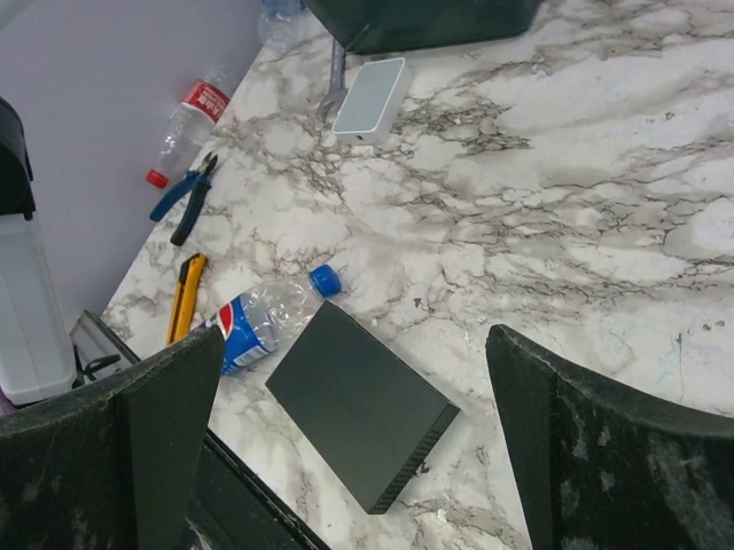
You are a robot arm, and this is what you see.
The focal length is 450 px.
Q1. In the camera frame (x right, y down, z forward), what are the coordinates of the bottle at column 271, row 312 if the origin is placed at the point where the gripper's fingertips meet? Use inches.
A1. -3.9, 0.6, 12.6

